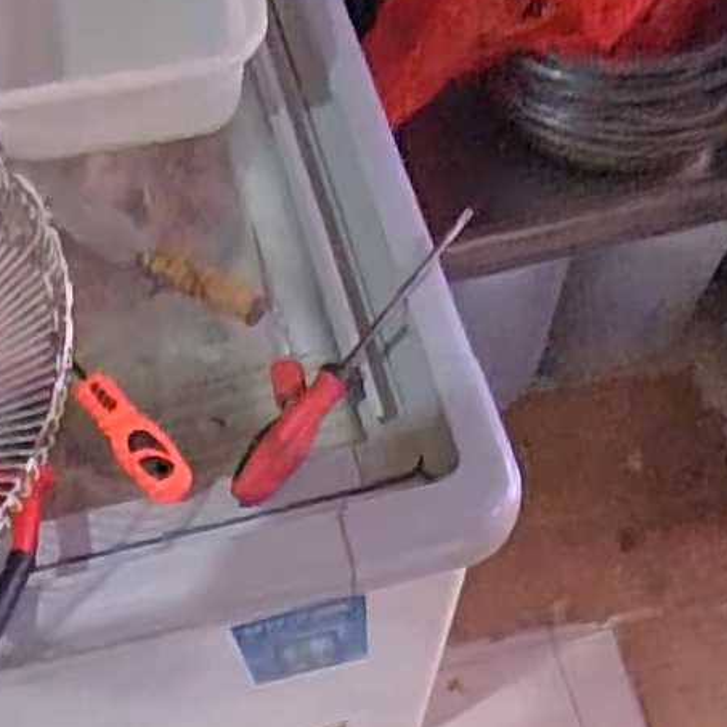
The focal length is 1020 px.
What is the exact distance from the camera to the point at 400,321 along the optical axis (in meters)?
0.698

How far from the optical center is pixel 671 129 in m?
1.106

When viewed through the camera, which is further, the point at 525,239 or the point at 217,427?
the point at 525,239

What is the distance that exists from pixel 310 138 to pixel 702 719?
905 mm

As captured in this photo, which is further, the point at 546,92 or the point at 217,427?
the point at 546,92

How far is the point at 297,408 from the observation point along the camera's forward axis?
0.655 m

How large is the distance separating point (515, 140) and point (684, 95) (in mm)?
174

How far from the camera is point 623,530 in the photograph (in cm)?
142.2

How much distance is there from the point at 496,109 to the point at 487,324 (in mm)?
296

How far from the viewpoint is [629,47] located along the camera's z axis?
3.503ft

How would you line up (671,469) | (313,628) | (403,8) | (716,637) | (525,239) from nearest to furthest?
(313,628) → (403,8) → (525,239) → (716,637) → (671,469)

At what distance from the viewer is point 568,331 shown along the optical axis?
1409 millimetres

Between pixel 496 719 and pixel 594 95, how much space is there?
770 mm

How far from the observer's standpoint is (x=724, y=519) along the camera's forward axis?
4.738 ft

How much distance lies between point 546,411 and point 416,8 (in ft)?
2.149

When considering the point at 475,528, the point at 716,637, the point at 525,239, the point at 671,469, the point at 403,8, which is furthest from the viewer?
the point at 671,469

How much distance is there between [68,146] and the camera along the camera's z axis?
0.770 meters

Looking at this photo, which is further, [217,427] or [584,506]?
[584,506]

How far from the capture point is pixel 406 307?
2.282 ft

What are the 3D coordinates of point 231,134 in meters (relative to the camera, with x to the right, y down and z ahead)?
(-0.109, -0.186, 0.861)

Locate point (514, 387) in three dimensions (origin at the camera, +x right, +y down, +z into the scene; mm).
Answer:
(213, 37, 1458)

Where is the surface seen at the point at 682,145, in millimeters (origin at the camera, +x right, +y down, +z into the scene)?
(336, -226, 1114)

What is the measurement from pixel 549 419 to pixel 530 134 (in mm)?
492
